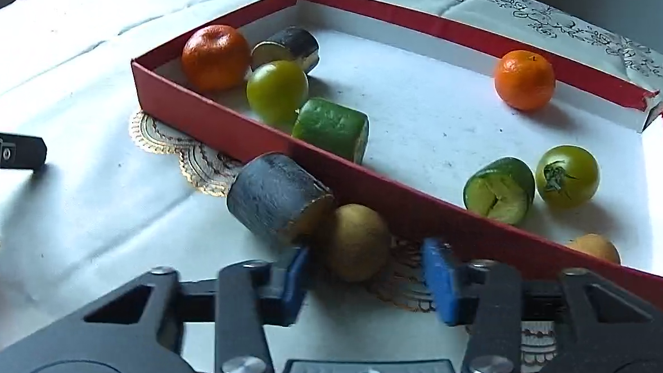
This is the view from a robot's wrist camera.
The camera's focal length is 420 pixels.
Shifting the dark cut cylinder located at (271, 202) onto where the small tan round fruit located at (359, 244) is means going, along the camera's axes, 0.032 m to the right, 0.015 m down and 0.002 m back.
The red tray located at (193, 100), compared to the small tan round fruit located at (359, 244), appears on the left side in the image.
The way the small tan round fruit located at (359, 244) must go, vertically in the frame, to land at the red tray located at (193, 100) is up.
